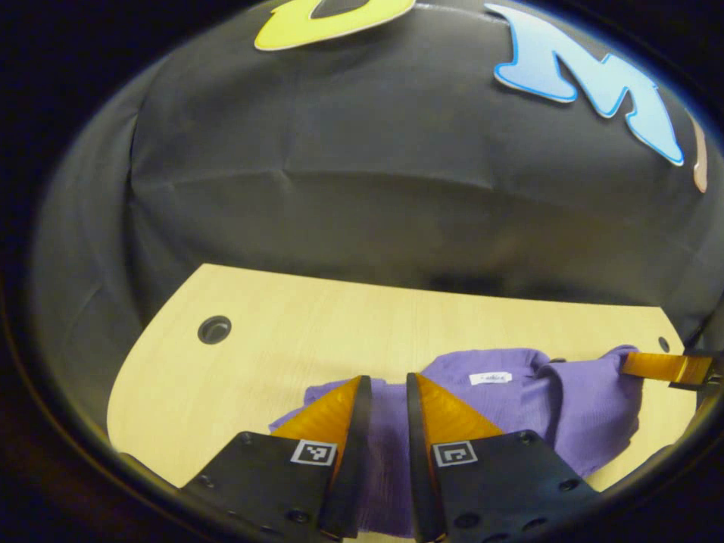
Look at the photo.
Out of point (337, 103) and point (446, 299), closest to the camera is point (337, 103).
The range from the camera to point (479, 247) is 32 cm.
Looking at point (260, 276) and point (360, 220), the one further back is point (260, 276).
